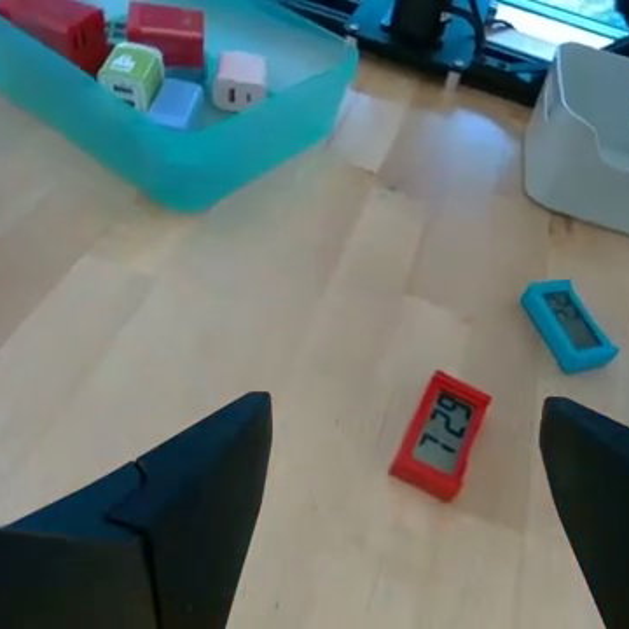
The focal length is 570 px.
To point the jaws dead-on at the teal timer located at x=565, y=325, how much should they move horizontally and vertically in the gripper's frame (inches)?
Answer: Right: 5 inches and down: 3 inches.
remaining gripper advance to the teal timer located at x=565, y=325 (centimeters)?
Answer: 24 centimeters.
